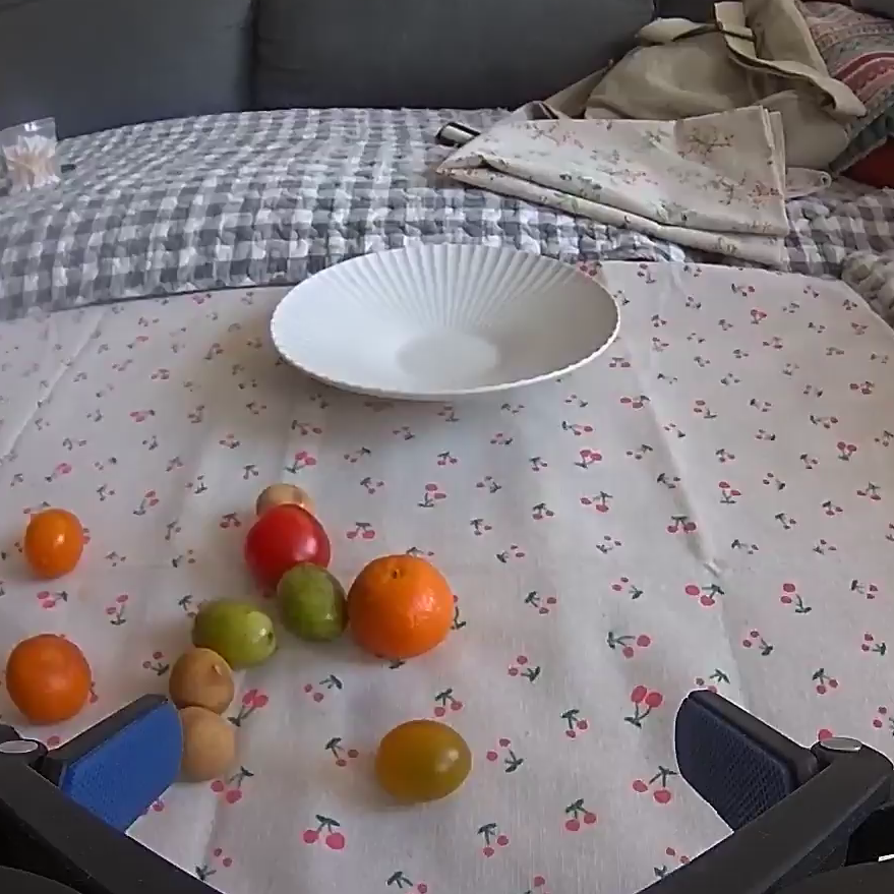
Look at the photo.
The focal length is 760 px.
For my lab report, what is the width of the small orange fruit located at <398, 601>? Use a full sentence.
The true width of the small orange fruit located at <398, 601> is 4.2 cm.
What depth would a depth sensor at the camera report for the floral cloth located at <754, 504>? Use a full sentence.
The picture puts the floral cloth located at <754, 504> at a depth of 36.4 cm.
checking depth order, the small orange fruit located at <398, 601> or the white ribbed bowl nearer the camera? Use a full sentence.
Measured from the camera, the closer of the small orange fruit located at <398, 601> and the white ribbed bowl is the small orange fruit.
